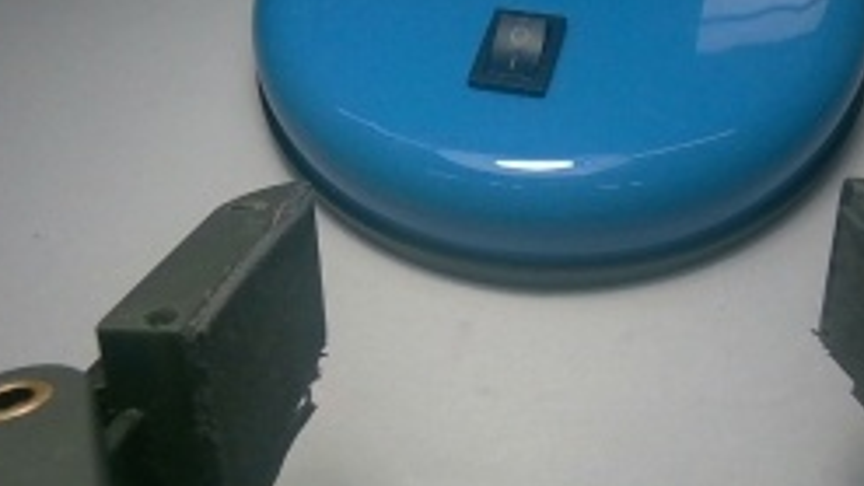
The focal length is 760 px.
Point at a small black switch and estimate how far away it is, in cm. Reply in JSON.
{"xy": [522, 36], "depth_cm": 15.0}
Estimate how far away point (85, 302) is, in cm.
15.6
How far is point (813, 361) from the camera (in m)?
0.140
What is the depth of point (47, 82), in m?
0.190
